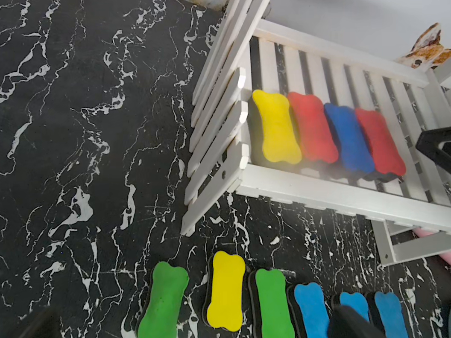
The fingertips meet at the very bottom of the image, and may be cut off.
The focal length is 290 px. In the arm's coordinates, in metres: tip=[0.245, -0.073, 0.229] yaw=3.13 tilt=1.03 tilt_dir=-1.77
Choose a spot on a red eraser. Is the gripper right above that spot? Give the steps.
Red eraser: at (317, 142)
Where the gripper would land: (129, 333)
Error right in the image ≈ 0.131 m
Error up in the image ≈ 0.134 m
Image right, in the arm's axes = (cos(yaw), sin(yaw)) = (cos(3.13), sin(3.13)) = (-1.000, 0.012)
Image up, in the arm's axes = (-sin(yaw), cos(yaw)) = (-0.012, -1.000)
Move = error right × image right + error up × image up = 0.131 × (-1.000, 0.012) + 0.134 × (-0.012, -1.000) = (-0.133, -0.132) m
Target = tip + move = (0.245, -0.073) + (-0.133, -0.132) = (0.112, -0.205) m
Distance to move = √((-0.133)² + (-0.132)²) = 0.187 m
Lined up (within 0.02 m)? 0.187 ≥ 0.02, so no
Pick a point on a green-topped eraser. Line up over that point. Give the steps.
Green-topped eraser: at (157, 326)
Where the gripper would land: (129, 333)
Error right in the image ≈ 0.024 m
Error up in the image ≈ 0.005 m
Image right, in the arm's axes = (cos(yaw), sin(yaw)) = (cos(3.13), sin(3.13)) = (-1.000, 0.012)
Image up, in the arm's axes = (-sin(yaw), cos(yaw)) = (-0.012, -1.000)
Move = error right × image right + error up × image up = 0.024 × (-1.000, 0.012) + 0.005 × (-0.012, -1.000) = (-0.024, -0.005) m
Target = tip + move = (0.245, -0.073) + (-0.024, -0.005) = (0.221, -0.078) m
Distance to move = √((-0.024)² + (-0.005)²) = 0.025 m
Lined up before the move (within 0.02 m)? 0.025 ≥ 0.02, so no
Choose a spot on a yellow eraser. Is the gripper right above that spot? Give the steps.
Yellow eraser: at (279, 146)
Where the gripper would land: (129, 333)
Error right in the image ≈ 0.095 m
Error up in the image ≈ 0.125 m
Image right, in the arm's axes = (cos(yaw), sin(yaw)) = (cos(3.13), sin(3.13)) = (-1.000, 0.012)
Image up, in the arm's axes = (-sin(yaw), cos(yaw)) = (-0.012, -1.000)
Move = error right × image right + error up × image up = 0.095 × (-1.000, 0.012) + 0.125 × (-0.012, -1.000) = (-0.097, -0.124) m
Target = tip + move = (0.245, -0.073) + (-0.097, -0.124) = (0.148, -0.197) m
Distance to move = √((-0.097)² + (-0.124)²) = 0.157 m
Lined up (within 0.02 m)? 0.157 ≥ 0.02, so no
